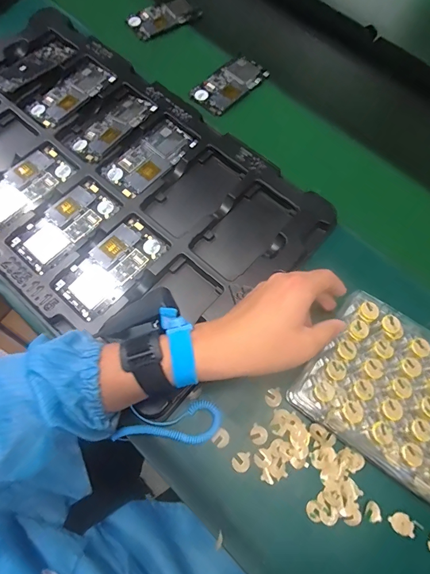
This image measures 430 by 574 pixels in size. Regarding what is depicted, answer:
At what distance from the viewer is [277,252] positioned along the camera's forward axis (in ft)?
1.417

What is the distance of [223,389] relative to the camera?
15.08 inches

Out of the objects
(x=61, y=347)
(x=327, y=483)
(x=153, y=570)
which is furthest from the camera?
(x=153, y=570)

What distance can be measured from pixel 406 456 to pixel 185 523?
30.8cm

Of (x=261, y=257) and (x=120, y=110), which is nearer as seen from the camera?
(x=261, y=257)

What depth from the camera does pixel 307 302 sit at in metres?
0.319

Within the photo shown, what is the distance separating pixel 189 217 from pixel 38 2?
54.2 cm

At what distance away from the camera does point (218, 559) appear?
1.543 feet

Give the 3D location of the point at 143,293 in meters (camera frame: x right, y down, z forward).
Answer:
(-0.083, 0.007, 0.409)

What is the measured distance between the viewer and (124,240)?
43.5cm

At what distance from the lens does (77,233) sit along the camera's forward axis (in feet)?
1.442

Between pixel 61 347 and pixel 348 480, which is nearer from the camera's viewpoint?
pixel 61 347

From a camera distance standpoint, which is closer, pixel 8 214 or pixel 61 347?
pixel 61 347

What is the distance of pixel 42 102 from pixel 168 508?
1.947 ft

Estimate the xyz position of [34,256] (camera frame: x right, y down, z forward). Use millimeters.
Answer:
(-219, -36, 428)

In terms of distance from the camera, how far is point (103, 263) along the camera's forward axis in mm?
425

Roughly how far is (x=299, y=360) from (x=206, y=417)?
0.121 meters

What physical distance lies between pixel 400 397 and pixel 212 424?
189 millimetres

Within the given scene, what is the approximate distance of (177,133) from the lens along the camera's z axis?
496 millimetres

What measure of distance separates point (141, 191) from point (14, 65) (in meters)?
0.304

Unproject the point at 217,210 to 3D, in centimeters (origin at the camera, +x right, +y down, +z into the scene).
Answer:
(0.3, -9.7, 45.3)

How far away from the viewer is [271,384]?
38.6cm

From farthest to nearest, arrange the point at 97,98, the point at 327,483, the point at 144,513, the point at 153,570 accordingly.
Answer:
the point at 97,98 > the point at 144,513 > the point at 153,570 > the point at 327,483
